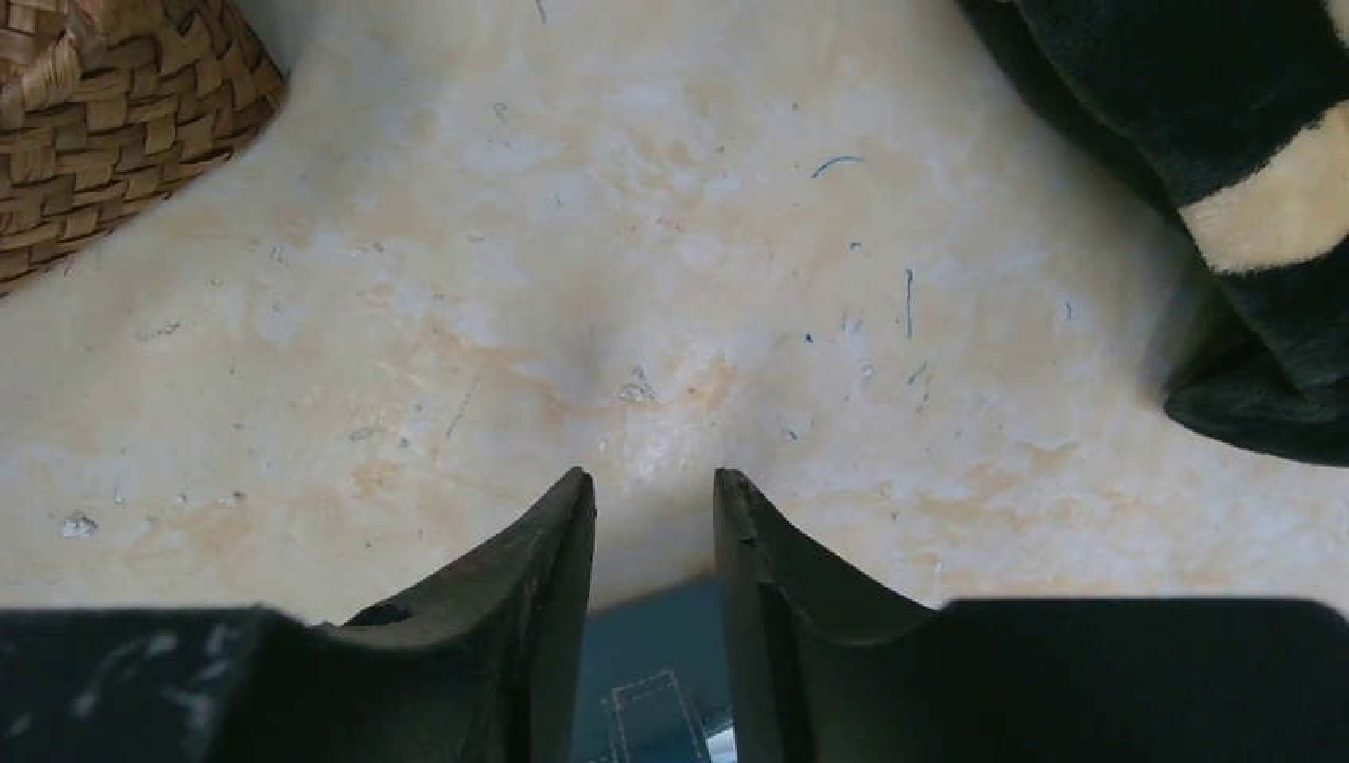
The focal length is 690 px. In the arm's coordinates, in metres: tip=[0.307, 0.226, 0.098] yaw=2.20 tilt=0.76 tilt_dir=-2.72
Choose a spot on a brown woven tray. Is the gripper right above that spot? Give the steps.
Brown woven tray: pixel (142, 88)
Going straight down, the gripper lands at: (612, 417)
Error right in the image ≈ -0.104 m
Error up in the image ≈ 0.081 m
Image right, in the arm's axes = (cos(yaw), sin(yaw)) = (cos(2.20), sin(2.20)) = (-0.589, 0.808)
Image up, in the arm's axes = (-sin(yaw), cos(yaw)) = (-0.808, -0.589)
Move = error right × image right + error up × image up = -0.104 × (-0.589, 0.808) + 0.081 × (-0.808, -0.589) = (-0.004, -0.132) m
Goal = tip + move = (0.307, 0.226) + (-0.004, -0.132) = (0.303, 0.094) m
Distance to move = √((-0.004)² + (-0.132)²) = 0.132 m
Lined up (within 0.02 m)? 0.132 ≥ 0.02, so no
